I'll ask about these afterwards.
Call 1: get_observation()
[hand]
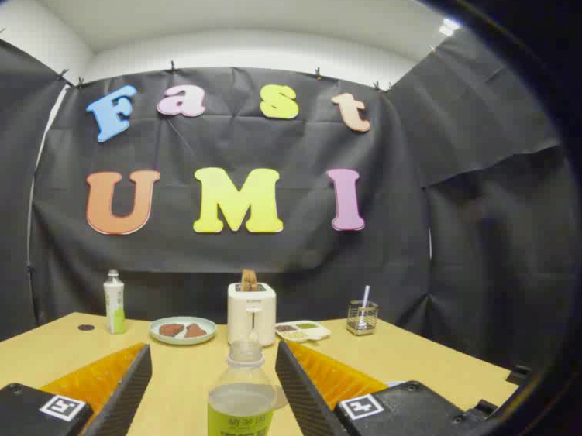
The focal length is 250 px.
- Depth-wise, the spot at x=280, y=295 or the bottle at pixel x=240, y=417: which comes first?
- The bottle at pixel x=240, y=417, by the look of it.
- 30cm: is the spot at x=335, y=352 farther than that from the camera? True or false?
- True
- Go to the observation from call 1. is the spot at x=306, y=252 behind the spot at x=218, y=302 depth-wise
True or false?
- True
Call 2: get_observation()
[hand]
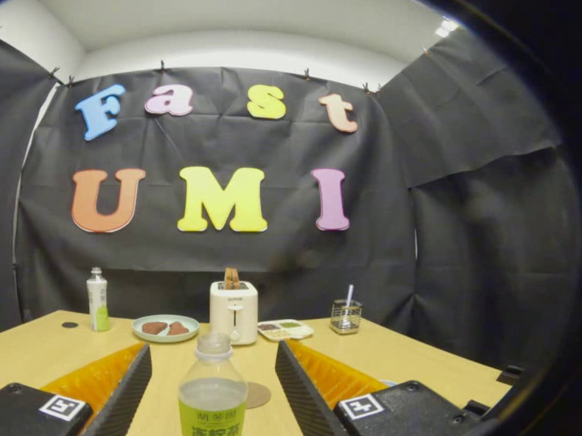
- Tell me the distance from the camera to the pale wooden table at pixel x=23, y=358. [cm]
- That's 17.3cm.
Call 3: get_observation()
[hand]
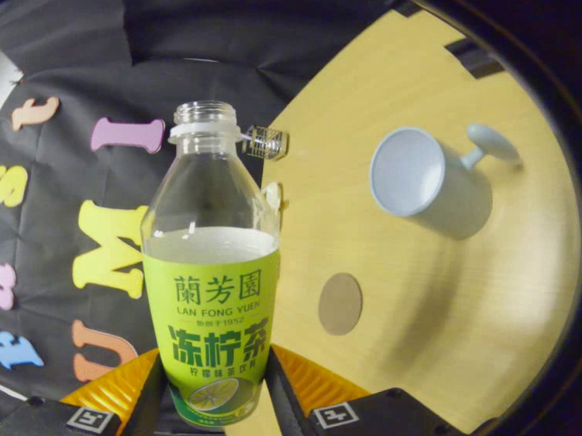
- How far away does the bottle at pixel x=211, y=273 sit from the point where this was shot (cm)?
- It's 8.5cm away.
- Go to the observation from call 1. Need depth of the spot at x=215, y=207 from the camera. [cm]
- It's roughly 83.4cm from the lens.
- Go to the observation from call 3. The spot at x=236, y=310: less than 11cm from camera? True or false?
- True
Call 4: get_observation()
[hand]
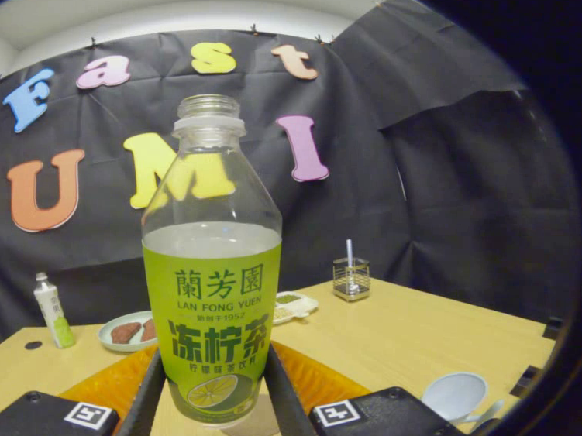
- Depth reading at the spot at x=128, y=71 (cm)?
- Looks like 62.6cm.
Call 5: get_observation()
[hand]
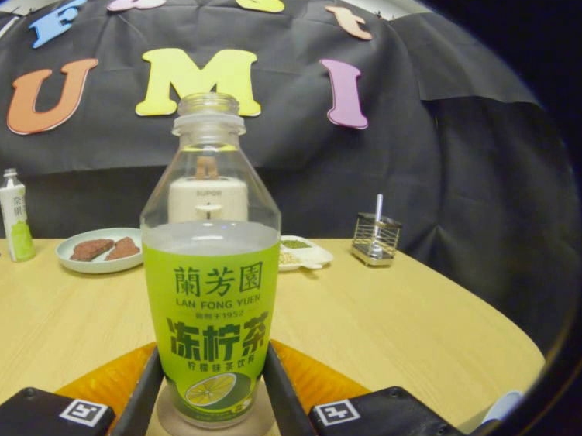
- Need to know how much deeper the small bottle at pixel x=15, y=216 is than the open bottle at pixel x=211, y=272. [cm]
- The small bottle at pixel x=15, y=216 is farther by 14.9cm.
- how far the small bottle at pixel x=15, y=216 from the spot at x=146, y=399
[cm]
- Just about 46.5cm.
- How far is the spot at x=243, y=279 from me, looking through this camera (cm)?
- Approximately 9.1cm.
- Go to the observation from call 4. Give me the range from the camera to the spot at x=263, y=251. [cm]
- Somewhere near 9.7cm.
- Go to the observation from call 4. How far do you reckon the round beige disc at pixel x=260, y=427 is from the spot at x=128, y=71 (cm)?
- About 114.0cm.
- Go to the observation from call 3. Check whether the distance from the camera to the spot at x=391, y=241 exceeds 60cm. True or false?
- False
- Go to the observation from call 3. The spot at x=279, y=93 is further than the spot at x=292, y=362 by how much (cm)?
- 77.7cm farther.
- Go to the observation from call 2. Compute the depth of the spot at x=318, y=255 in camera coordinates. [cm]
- Its depth is about 93.1cm.
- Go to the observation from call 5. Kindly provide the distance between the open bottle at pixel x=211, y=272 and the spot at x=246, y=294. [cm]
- 1.8cm or so.
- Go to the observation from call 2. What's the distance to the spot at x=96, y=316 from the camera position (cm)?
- Depth: 44.3cm.
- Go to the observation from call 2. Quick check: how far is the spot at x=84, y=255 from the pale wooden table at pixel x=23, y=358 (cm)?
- Approximately 53.2cm.
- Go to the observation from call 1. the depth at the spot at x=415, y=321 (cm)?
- The spot at x=415, y=321 sits about 95.8cm away.
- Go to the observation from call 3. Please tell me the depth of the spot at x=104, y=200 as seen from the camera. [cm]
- 60.8cm.
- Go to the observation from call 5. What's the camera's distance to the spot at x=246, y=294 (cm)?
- Its depth is about 9.3cm.
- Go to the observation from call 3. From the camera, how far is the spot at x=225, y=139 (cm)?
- The depth is 10.1cm.
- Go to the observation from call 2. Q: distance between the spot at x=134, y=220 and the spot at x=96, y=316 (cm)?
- I'd say 40.9cm.
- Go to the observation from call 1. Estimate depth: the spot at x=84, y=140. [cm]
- 72.3cm, roughly.
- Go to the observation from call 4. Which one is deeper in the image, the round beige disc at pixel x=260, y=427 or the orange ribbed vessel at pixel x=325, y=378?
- That would be the round beige disc.
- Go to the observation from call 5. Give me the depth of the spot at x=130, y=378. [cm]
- 7.3cm or so.
